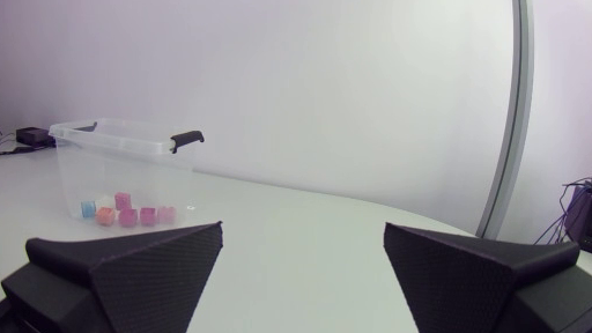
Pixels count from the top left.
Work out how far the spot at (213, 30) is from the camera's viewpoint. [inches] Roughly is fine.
28 in
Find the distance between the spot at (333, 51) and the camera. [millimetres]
718 mm
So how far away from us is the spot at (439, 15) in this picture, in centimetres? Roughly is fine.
66 cm
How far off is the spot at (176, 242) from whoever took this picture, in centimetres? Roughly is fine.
7 cm
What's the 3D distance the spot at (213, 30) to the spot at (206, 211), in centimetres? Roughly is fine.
55 cm
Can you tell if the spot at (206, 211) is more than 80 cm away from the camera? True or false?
false
